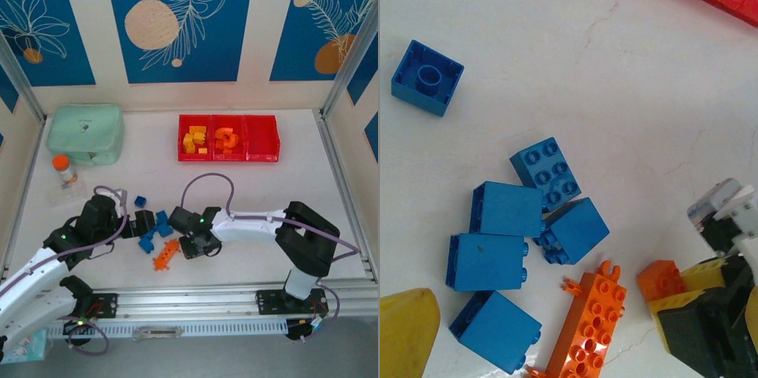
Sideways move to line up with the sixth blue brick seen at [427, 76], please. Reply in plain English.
4.0 inches left.
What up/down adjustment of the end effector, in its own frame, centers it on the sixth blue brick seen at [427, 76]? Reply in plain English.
Estimate: 2.0 inches up.
